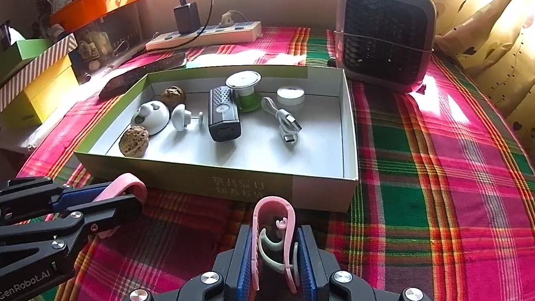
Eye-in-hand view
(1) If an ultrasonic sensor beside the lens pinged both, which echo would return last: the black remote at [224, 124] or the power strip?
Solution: the power strip
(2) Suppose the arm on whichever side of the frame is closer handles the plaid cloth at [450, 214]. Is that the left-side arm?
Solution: no
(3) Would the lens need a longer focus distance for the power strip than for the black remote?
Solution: yes
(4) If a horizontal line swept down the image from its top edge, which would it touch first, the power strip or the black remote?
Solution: the power strip
